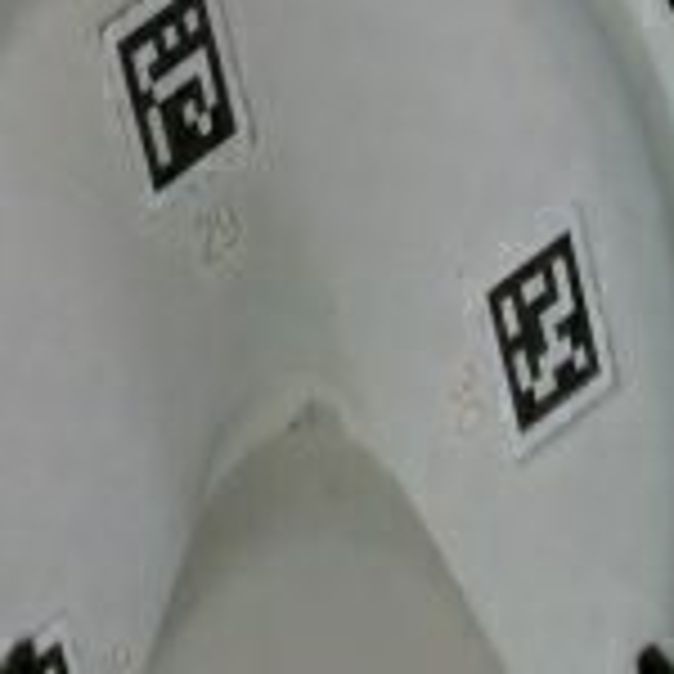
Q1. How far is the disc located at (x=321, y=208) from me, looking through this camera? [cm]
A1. 15.9 centimetres

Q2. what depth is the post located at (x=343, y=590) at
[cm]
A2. 6.5 centimetres

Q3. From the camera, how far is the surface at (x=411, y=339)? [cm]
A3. 16.3 centimetres

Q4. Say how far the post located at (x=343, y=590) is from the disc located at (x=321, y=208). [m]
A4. 0.099 metres

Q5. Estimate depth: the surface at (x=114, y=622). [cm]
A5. 15.6 centimetres

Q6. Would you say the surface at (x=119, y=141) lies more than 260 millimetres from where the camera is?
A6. No

